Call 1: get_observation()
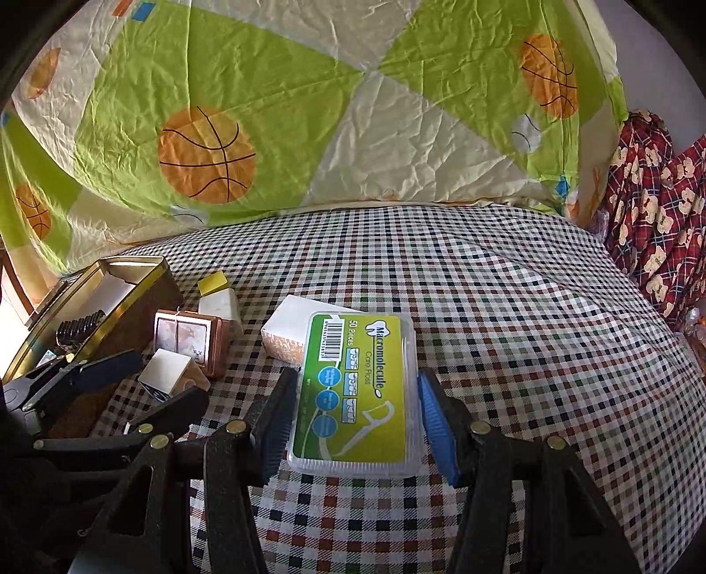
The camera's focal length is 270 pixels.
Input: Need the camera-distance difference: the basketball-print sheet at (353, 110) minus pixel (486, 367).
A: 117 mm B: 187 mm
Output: A
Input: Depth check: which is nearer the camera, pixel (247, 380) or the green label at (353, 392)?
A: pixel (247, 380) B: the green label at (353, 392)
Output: B
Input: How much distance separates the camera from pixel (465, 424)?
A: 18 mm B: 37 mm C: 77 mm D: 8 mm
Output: C
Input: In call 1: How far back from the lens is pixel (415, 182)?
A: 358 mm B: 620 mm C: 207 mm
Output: A
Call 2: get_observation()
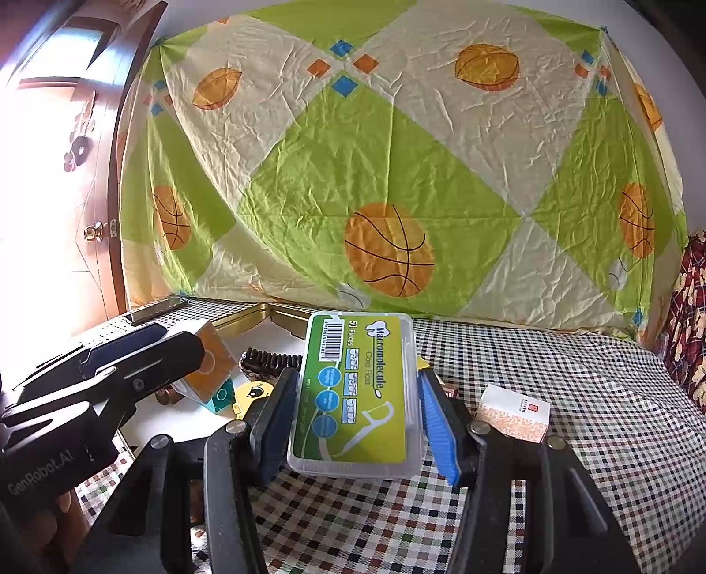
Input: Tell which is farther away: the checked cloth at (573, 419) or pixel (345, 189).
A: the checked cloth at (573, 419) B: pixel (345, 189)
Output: B
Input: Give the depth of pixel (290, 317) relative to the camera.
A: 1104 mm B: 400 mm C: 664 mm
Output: B
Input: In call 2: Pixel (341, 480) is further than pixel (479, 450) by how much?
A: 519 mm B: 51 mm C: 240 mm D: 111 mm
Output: D
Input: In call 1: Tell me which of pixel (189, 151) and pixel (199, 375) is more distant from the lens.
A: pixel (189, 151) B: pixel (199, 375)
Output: A
